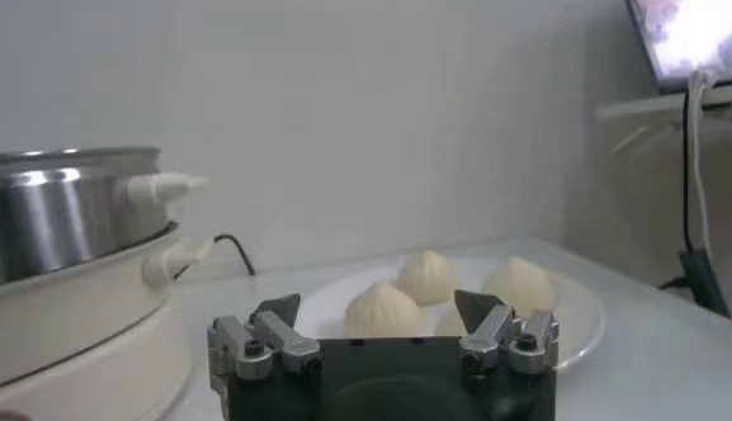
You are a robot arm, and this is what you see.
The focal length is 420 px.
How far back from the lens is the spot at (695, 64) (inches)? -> That's 26.0 inches.
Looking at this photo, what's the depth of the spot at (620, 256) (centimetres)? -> It's roughly 83.1 centimetres from the lens.
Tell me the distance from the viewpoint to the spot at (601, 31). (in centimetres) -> 76.6 centimetres or so.
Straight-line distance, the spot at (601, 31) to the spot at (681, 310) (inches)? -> Looks like 22.0 inches.
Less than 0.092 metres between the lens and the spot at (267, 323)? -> No
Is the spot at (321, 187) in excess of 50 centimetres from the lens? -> Yes
